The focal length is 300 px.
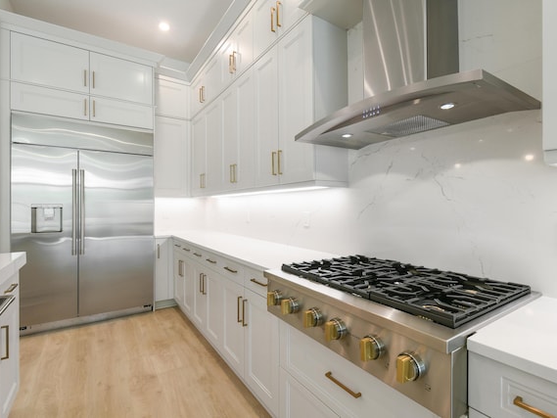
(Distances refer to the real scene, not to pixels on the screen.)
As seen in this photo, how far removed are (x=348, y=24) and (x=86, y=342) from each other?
3.34 metres

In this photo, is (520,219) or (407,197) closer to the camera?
(520,219)

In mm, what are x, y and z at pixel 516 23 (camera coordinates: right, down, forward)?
(966, -755, 1183)

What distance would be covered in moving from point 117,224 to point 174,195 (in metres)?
0.80

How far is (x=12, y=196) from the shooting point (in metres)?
2.71

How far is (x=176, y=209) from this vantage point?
13.3 ft

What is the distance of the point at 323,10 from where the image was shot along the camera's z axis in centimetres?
169

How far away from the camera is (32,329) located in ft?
9.39

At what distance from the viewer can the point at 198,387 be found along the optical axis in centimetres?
203

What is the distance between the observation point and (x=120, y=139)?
3.21 meters

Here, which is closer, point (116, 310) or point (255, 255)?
point (255, 255)

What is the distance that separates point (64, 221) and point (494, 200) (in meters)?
3.45

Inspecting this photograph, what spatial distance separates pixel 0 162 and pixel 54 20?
170cm

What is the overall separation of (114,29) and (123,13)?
1.37 ft

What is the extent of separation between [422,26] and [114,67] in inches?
125

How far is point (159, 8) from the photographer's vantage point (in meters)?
3.00

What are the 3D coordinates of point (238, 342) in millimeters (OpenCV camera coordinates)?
(-267, 890, 1979)

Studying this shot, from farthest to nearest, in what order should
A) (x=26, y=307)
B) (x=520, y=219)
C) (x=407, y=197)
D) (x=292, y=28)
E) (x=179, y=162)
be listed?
(x=179, y=162) > (x=26, y=307) > (x=292, y=28) > (x=407, y=197) > (x=520, y=219)

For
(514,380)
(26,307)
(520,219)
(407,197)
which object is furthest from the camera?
(26,307)

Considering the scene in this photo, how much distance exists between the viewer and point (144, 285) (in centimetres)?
336

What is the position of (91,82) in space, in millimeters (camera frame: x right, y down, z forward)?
(-1939, -1311, 3097)

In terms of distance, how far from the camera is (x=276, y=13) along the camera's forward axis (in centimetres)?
203

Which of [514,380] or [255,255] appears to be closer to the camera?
[514,380]
